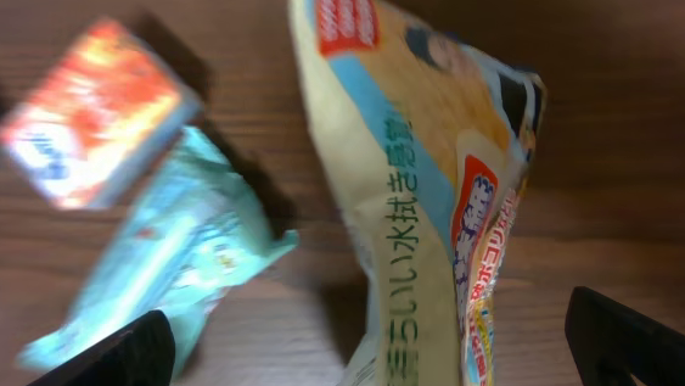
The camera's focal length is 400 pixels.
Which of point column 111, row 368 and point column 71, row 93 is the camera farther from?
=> Point column 71, row 93.
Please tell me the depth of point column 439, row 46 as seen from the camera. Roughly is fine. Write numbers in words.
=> Twelve centimetres.
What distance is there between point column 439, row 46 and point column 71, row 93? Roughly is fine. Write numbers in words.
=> Sixteen centimetres.
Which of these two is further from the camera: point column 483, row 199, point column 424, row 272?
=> Point column 483, row 199.
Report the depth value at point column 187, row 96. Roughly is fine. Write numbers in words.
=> Eighteen centimetres.
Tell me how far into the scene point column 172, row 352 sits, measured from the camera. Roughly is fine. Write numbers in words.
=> Ten centimetres.
